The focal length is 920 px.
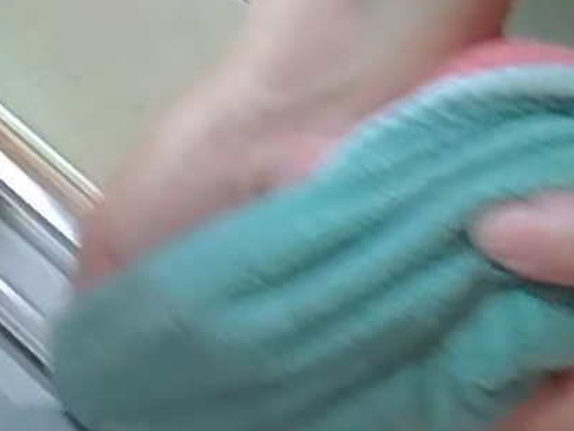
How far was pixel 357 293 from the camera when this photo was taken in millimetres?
224

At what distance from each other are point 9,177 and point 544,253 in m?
0.27

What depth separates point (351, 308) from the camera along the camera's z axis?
8.85 inches

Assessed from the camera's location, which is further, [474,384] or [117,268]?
[117,268]

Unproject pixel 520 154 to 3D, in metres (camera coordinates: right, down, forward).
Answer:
(0.057, -0.015, 0.224)

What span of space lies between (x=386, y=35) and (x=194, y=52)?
11.57 inches

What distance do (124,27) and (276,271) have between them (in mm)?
346

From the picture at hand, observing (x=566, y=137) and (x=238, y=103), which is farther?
(x=238, y=103)

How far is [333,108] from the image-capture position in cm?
24.9

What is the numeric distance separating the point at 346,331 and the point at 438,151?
0.163 feet

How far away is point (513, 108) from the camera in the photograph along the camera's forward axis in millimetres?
227

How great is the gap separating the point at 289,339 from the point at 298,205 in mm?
34

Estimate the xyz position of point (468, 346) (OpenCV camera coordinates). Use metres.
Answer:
(0.045, 0.032, 0.227)

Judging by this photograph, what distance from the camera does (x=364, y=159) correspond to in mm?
231

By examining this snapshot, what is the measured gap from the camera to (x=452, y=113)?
229mm

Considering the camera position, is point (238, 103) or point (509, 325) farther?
point (238, 103)

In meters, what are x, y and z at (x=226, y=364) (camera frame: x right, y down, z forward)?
(-0.015, 0.038, 0.237)

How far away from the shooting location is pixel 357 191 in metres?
0.23

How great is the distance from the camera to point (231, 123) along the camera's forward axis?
0.25 meters

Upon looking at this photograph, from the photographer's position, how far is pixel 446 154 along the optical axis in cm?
22.6

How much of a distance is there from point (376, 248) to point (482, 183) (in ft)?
0.10
